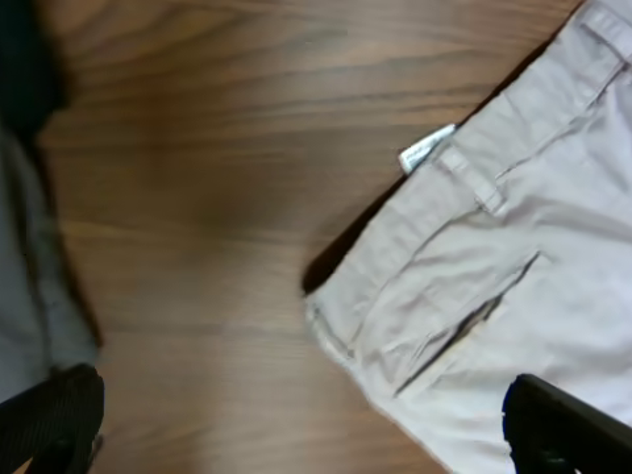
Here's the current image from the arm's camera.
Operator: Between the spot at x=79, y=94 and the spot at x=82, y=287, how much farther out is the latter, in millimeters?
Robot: The spot at x=82, y=287 is 42 mm farther back.
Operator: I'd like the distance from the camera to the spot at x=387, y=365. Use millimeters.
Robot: I'd say 307 mm.
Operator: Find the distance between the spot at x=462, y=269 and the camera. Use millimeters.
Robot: 295 mm from the camera.
